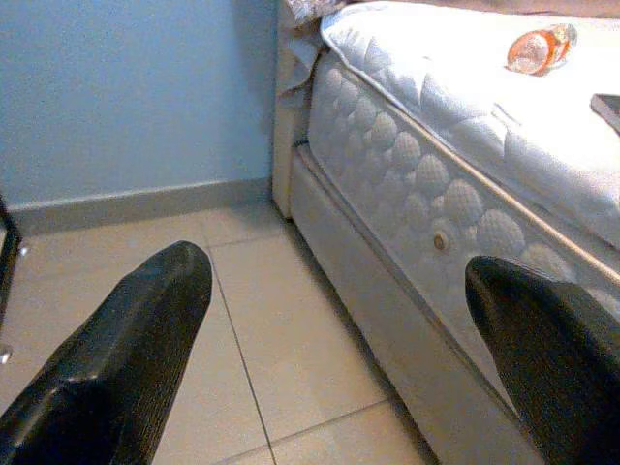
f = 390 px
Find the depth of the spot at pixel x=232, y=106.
98.9 cm
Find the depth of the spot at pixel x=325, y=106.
78.3 cm
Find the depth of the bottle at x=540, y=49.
51.1 cm
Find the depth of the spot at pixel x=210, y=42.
88.5 cm
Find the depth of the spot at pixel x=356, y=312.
79.3 cm
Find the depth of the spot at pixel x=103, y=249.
97.4 cm
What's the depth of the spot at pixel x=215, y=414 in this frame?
71.3 cm
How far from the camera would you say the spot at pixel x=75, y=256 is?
95.3 cm
